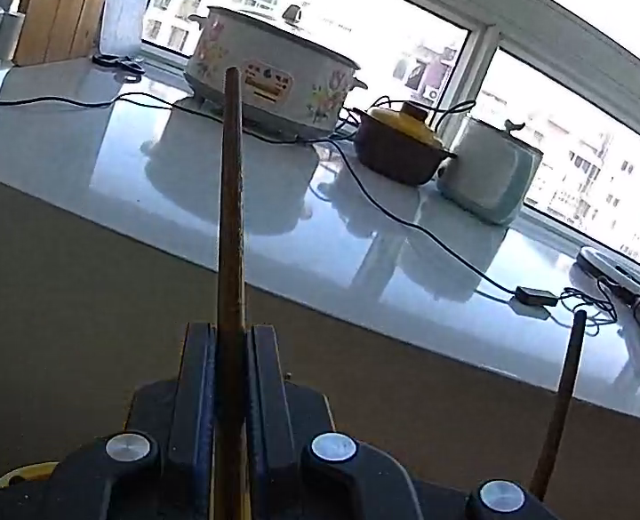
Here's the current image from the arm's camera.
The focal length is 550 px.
Query: How far from the camera would you say the spot at pixel (557, 80) is? Round it. Answer in a sentence.
Result: The z-distance from the camera to the spot at pixel (557, 80) is 105 cm.
Query: How far from the camera would you say the spot at pixel (32, 440) is? Round it. Answer in a sentence.
Result: The z-distance from the camera to the spot at pixel (32, 440) is 37 cm.
Query: How far from the camera would you say the spot at pixel (559, 97) is? Round it. Answer in a sentence.
Result: The z-distance from the camera to the spot at pixel (559, 97) is 109 cm.
Query: How far from the camera would you say the spot at pixel (84, 300) is? Round it. Answer in a sentence.
Result: The z-distance from the camera to the spot at pixel (84, 300) is 33 cm.
Query: How far from the camera would you say the spot at pixel (593, 234) is? Round it. Answer in a sentence.
Result: The z-distance from the camera to the spot at pixel (593, 234) is 124 cm.
